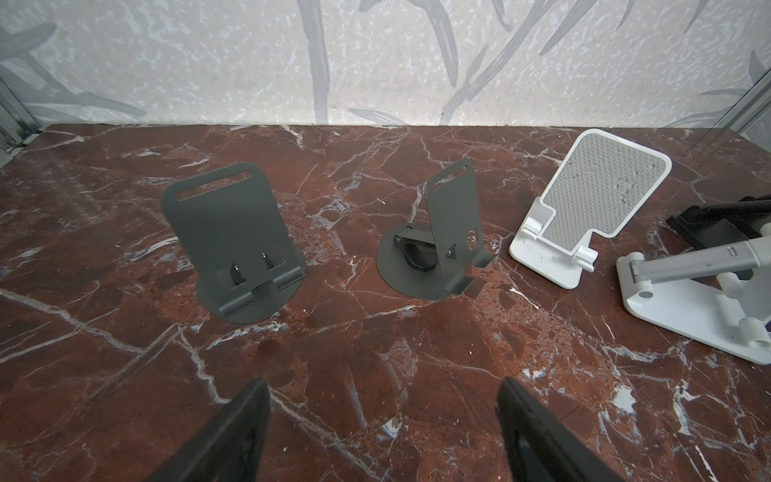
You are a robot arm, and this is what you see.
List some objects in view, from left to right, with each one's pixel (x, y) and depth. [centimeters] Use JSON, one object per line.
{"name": "dark gray phone stand", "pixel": [228, 221], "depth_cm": 17.0}
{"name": "dark gray phone stand", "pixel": [419, 261], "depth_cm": 25.0}
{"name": "white phone stand", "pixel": [604, 178], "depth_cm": 22.0}

